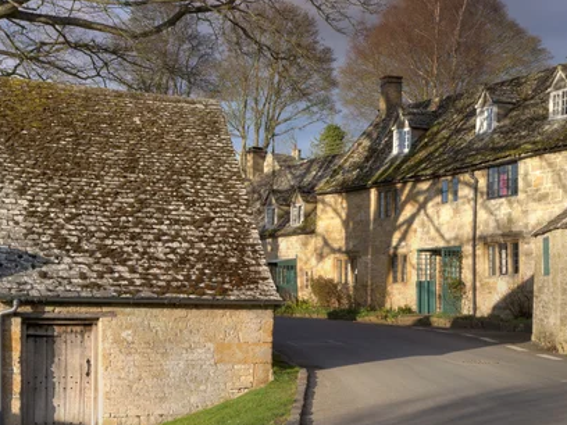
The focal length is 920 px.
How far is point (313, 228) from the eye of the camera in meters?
44.3

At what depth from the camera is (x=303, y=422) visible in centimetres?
1319

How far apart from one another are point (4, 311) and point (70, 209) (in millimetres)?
3063

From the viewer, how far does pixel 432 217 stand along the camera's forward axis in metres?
35.6

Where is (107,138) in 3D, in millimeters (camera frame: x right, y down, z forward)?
(-3972, -1679, 21105)

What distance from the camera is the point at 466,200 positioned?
33595mm

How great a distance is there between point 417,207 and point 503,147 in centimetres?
579

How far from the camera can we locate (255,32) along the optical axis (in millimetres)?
24644

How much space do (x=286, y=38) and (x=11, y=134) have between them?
6.67m

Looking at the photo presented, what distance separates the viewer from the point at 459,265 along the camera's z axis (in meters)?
34.2

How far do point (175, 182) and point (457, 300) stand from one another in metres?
16.7

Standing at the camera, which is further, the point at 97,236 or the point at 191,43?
the point at 191,43

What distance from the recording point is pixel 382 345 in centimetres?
2338

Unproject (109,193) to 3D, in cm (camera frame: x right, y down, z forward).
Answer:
(-366, -39, 1957)

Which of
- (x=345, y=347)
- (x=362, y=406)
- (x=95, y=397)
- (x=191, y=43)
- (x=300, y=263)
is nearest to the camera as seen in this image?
(x=362, y=406)

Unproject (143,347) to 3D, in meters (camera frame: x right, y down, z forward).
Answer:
(-2.61, 2.54, 17.37)

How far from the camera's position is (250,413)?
1458 centimetres

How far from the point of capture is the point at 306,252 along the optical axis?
4474 centimetres

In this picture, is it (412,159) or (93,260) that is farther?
(412,159)

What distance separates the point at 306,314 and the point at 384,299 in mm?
3402

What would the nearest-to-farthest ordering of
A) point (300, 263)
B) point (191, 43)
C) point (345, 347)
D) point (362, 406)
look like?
point (362, 406) < point (345, 347) < point (191, 43) < point (300, 263)

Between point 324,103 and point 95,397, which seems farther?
point 324,103

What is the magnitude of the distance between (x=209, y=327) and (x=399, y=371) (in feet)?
12.6
